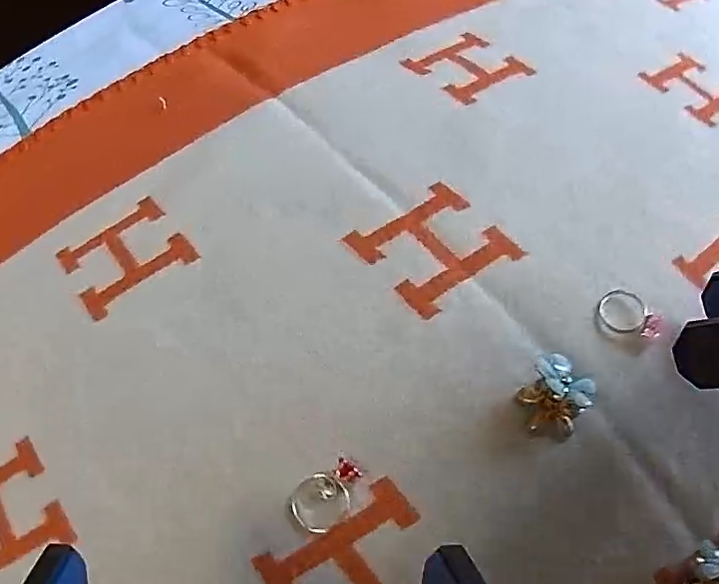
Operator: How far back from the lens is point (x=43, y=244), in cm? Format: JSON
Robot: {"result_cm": 23.3}
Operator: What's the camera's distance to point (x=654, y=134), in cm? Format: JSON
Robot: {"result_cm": 24.2}
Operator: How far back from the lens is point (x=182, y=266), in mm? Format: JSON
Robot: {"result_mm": 218}
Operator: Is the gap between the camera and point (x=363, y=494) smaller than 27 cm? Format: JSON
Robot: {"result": true}
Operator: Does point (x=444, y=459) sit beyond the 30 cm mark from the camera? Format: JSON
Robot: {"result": false}
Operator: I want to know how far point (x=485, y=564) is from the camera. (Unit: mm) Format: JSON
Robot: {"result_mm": 153}
